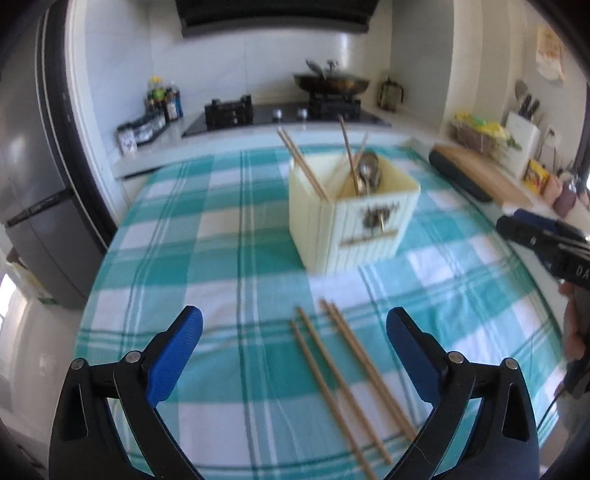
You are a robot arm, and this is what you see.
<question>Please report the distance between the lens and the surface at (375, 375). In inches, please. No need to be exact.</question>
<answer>8 in.</answer>
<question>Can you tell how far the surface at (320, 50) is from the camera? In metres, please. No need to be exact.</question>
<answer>0.83 m.</answer>
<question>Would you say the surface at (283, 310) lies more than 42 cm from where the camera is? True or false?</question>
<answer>False.</answer>
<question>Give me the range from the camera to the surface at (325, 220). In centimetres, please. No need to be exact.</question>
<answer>25 cm.</answer>
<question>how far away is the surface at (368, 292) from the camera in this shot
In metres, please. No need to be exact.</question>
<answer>0.30 m.</answer>
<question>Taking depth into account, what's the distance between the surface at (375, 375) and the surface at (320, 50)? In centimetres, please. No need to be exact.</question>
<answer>129 cm.</answer>
